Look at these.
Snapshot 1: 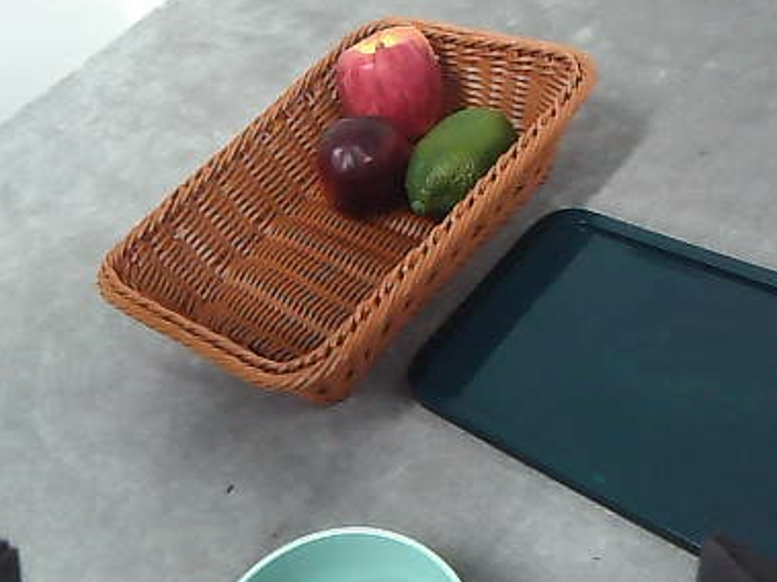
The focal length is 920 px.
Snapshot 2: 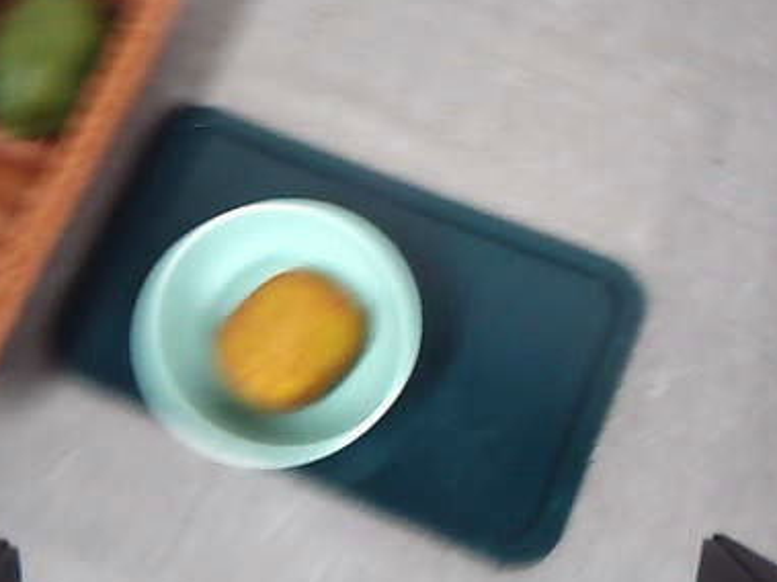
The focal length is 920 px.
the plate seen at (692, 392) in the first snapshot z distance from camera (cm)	46.1
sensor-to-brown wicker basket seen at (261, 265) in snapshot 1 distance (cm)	60.4
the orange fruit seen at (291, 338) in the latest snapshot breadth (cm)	7.2
